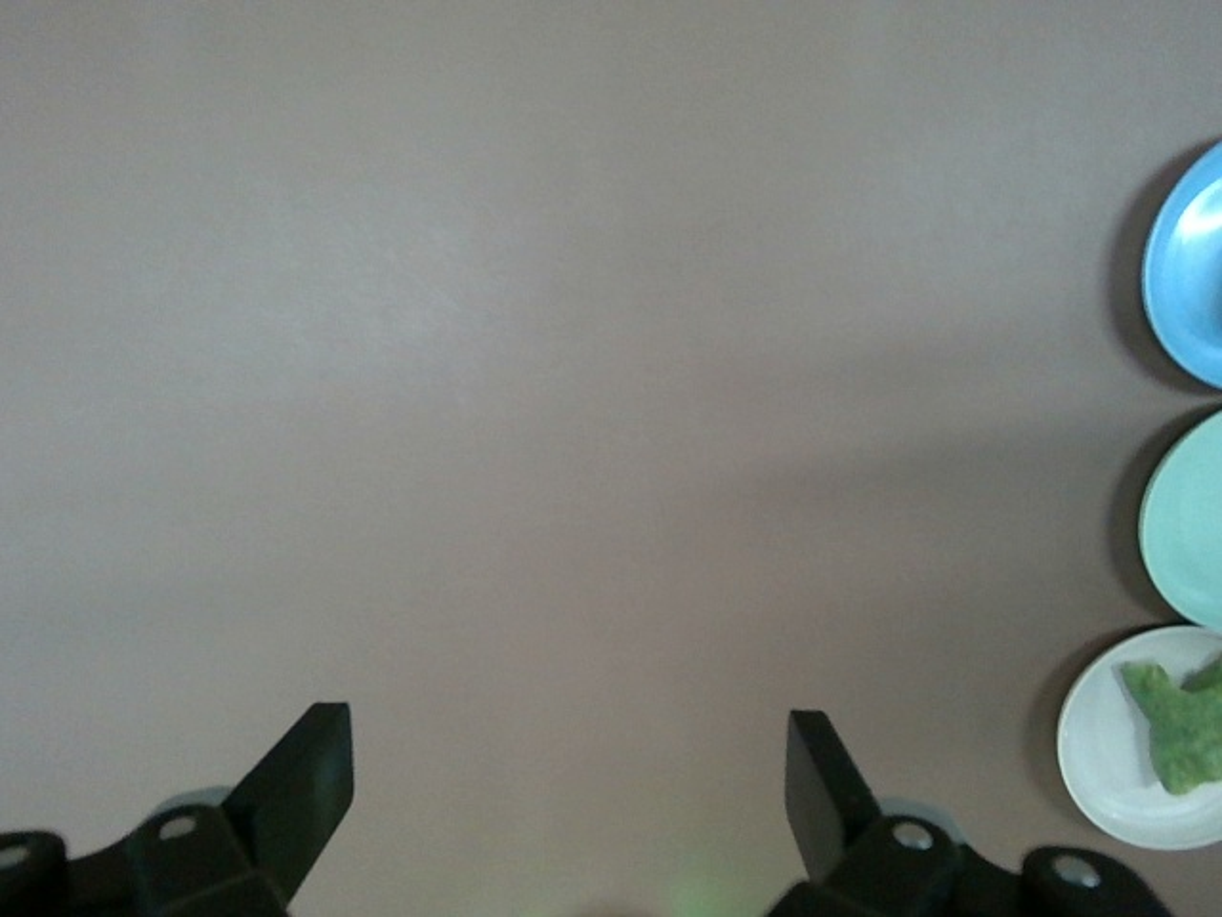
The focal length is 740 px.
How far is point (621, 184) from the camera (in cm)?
56.4
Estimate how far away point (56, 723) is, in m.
0.656
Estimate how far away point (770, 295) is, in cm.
57.8
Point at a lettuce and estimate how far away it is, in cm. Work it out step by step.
Position in the image: (1180, 732)
Edges: (1171, 679), (1176, 793)
Size in pixels = √((1176 - 1171)² + (793 - 679)²) = 114 px
Real size ≈ 9.4 cm
Depth = focal length · real size / size in pixels = 740 · 9.4 / 114 = 61.0 cm
